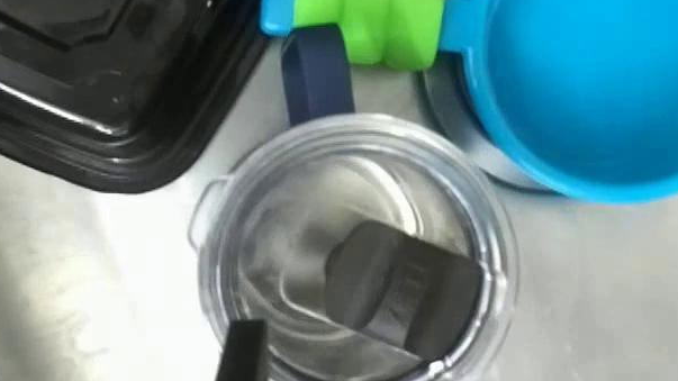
The nearer to the camera, of the point at (30, 66) and the point at (585, 171), is the point at (30, 66).
The z-distance from the camera to the point at (124, 229) is 31.8 centimetres.
Between the point at (585, 171) and the point at (280, 359), the distance is 15.2 centimetres.
The z-distance from the camera to the point at (130, 24) is 26.3 centimetres.
Seen from the camera, the point at (233, 152) lies at a depth of 31.6 centimetres.
The camera sees the point at (14, 143) at a depth of 28.8 centimetres.
From the lens, the point at (280, 359) is about 22.9 centimetres away.
